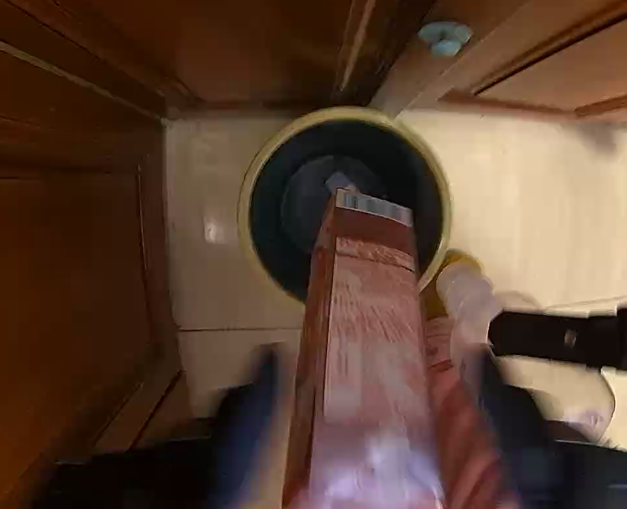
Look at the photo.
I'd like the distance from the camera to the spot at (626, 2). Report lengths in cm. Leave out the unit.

16.4

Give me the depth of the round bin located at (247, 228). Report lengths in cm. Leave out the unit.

42.7

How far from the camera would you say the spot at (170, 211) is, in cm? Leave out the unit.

63.9

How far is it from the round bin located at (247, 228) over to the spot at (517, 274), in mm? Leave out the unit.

514

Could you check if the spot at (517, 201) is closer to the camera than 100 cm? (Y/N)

Y

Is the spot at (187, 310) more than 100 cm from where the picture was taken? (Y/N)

N

